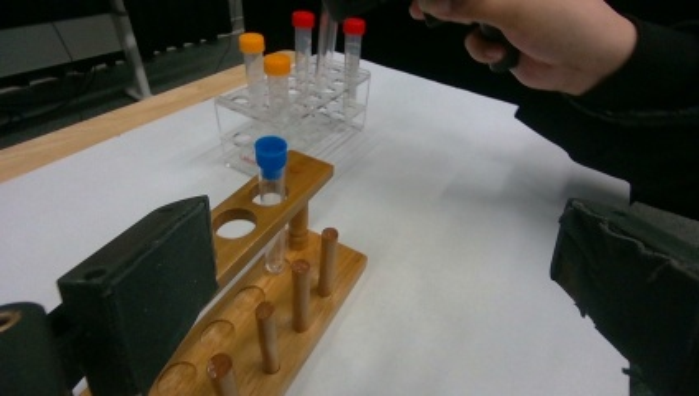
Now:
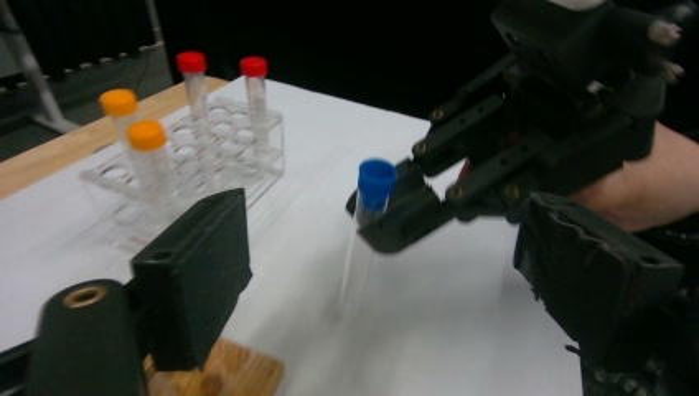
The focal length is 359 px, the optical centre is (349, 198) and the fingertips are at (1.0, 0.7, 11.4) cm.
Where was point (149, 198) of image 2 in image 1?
[268, 120]
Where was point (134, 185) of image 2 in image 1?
[258, 109]
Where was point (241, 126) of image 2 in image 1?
[335, 78]
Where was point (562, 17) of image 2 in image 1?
out of view
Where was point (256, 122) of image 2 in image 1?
[348, 76]
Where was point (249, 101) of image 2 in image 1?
[345, 56]
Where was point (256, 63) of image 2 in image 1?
[357, 22]
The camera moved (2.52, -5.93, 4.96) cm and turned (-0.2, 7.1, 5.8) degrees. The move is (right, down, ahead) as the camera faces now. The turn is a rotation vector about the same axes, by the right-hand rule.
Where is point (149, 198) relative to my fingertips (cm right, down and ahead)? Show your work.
Same point in image 1: (268, 120)
Lens distortion: small
Without the rotation = (268, 120) rotated by (0.2, -7.1, -5.8) degrees = (212, 127)
Parallax in y = 127 - 198 = -71 px
Pixels from centre = 127 - 198 = -71 px
Depth = (focal length · move down - pixels from centre · move ahead) / parallax = (359 · (-5.93) - (-71) · 4.96) / (-71) = (-2128.87 - (-352.16)) / (-71) = -1776.71 / (-71) = 25.0 cm
Right of the camera = (x - centre x) · depth / focal length = (149 - 349) · 25.0 / 359 = -13.9 cm
Down from the camera = (y - centre y) · depth / focal length = (198 - 198) · 25.0 / 359 = 0.0 cm
From the fingertips = (right, down, depth) - fingertips = (-13.9, 0.0, 25.0) - (1.0, 0.7, 11.4) = (-14.9, -0.7, 13.6) cm
Is that point where the fingertips would close? no
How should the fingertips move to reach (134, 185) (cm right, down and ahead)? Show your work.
Same point in image 1: (258, 109)
Lens distortion: small
Without the rotation = (258, 109) rotated by (0.2, -7.1, -5.8) degrees = (200, 116)
Parallax in y = 116 - 185 = -69 px
Pixels from centre = 116 - 198 = -82 px
Depth = (focal length · move down - pixels from centre · move ahead) / parallax = (359 · (-5.93) - (-82) · 4.96) / (-69) = (-2128.87 - (-406.72)) / (-69) = -1722.15 / (-69) = 25.0 cm
Right of the camera = (x - centre x) · depth / focal length = (134 - 349) · 25.0 / 359 = -15.0 cm
Down from the camera = (y - centre y) · depth / focal length = (185 - 198) · 25.0 / 359 = -0.9 cm
From the fingertips = (right, down, depth) - fingertips = (-15.0, -0.9, 25.0) - (1.0, 0.7, 11.4) = (-16.0, -1.6, 13.6) cm
Is that point where the fingertips would close? no
